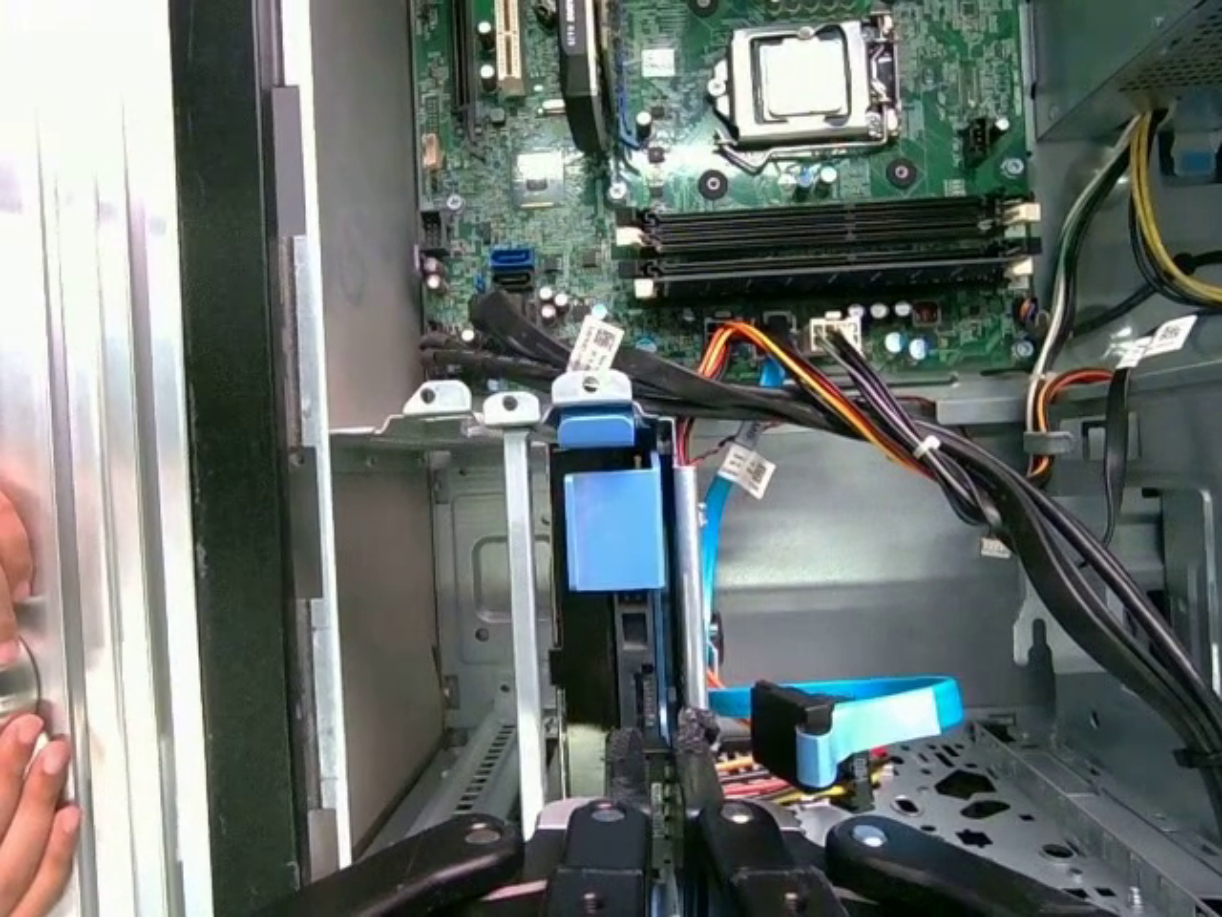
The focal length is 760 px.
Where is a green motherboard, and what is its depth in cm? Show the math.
Location: (506, 180)
Edge pixels: (421, 189), (1028, 189)
Apparent size = 1028 - 421 = 607 px
True size ≈ 24.3 cm
Depth = focal length · true size / apparent size = 760 · 24.3 / 607 = 30.4 cm
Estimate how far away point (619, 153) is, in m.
0.30
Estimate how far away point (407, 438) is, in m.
0.21
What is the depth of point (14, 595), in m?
0.33
